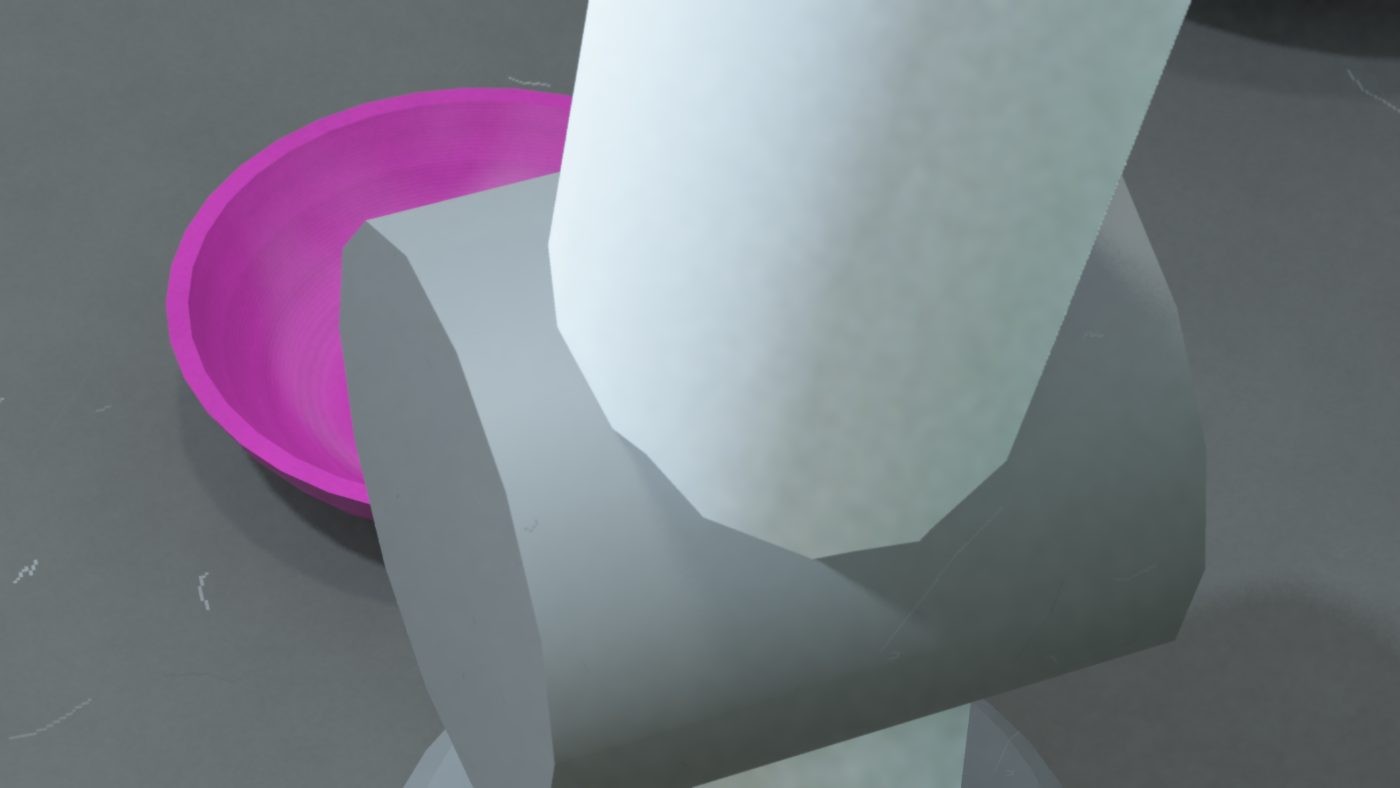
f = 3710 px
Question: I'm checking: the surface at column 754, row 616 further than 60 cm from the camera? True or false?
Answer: false

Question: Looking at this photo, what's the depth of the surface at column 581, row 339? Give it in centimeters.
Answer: 34.1 cm

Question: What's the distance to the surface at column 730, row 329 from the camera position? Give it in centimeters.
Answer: 31.9 cm

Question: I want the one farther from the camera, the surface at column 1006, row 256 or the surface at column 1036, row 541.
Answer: the surface at column 1036, row 541

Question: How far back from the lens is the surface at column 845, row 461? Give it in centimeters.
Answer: 33.3 cm

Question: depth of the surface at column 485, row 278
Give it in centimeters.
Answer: 35.0 cm

